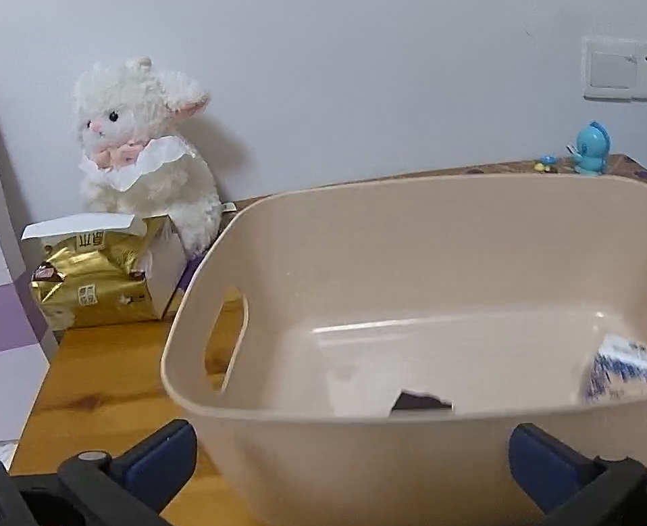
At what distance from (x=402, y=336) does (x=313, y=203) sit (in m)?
0.122

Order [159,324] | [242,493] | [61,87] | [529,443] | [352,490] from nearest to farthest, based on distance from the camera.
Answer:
[529,443] < [352,490] < [242,493] < [159,324] < [61,87]

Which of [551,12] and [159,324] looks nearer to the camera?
[159,324]

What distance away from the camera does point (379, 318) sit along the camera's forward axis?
0.392 m

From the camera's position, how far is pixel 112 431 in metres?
0.342

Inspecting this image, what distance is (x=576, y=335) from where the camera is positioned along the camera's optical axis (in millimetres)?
349

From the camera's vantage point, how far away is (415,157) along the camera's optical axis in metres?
0.651

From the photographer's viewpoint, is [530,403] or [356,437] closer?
[356,437]

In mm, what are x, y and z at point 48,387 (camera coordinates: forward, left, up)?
(396, 249, -106)

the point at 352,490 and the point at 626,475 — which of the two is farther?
the point at 352,490

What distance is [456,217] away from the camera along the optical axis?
1.143 feet

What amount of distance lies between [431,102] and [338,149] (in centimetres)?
13.4

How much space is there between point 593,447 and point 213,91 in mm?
555

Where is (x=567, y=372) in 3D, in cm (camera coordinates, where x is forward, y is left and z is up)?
(32.2, -17.3, -7.6)

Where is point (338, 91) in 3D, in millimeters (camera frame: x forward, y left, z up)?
(598, -16, 212)

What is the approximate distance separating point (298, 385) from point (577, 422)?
227 mm

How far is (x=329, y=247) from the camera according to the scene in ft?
1.207

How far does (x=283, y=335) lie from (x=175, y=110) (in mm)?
282

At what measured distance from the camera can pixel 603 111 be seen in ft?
2.059

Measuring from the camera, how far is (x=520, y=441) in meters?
0.121

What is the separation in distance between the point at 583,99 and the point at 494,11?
18.4 cm

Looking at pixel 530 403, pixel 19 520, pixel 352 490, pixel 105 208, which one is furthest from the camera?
pixel 105 208

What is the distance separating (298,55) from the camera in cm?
57.1
